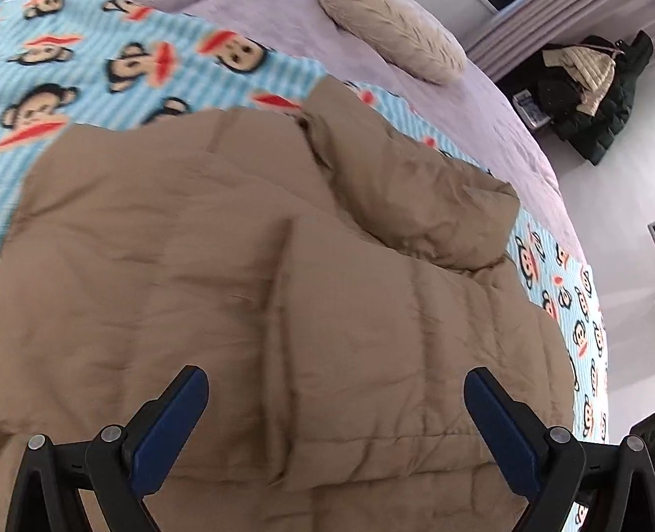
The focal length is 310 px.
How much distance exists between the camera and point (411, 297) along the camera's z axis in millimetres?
187

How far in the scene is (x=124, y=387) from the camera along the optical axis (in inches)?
4.09

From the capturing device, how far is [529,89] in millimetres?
1228

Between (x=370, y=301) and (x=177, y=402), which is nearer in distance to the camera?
(x=177, y=402)

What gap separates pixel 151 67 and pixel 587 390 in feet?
2.668

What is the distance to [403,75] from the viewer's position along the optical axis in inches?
18.33

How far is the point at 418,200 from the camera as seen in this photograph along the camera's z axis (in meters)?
0.223

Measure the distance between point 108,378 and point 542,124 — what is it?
76.68 inches

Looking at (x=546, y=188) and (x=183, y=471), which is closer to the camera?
(x=183, y=471)

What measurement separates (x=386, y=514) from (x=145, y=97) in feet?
1.130

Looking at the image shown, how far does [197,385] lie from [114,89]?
0.243 metres

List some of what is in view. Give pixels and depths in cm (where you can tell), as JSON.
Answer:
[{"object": "cream knitted pillow", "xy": [386, 23], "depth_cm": 39.9}, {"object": "monkey-print blanket", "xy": [82, 64]}, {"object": "large tan quilted jacket", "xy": [157, 264], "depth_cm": 12.9}]

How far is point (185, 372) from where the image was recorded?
3.69 inches

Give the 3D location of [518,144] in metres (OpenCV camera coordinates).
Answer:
(0.563, -0.367, 0.735)

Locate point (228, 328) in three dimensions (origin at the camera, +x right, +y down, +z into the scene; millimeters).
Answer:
(-47, 29, 138)

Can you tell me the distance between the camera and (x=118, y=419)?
0.098m

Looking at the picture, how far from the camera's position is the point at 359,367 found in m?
0.150
